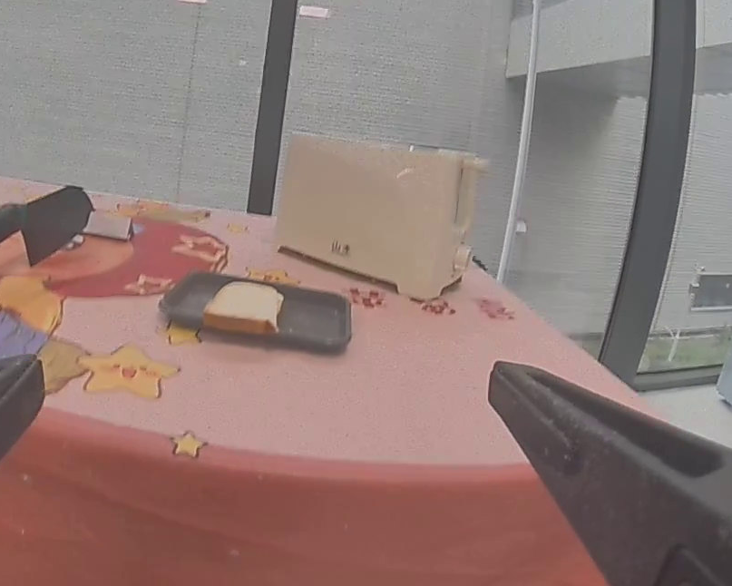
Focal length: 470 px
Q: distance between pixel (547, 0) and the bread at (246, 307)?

Around 1.650 m.

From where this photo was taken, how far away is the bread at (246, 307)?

Around 0.378 m.

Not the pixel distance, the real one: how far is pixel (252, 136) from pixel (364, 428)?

Around 1.350 m.

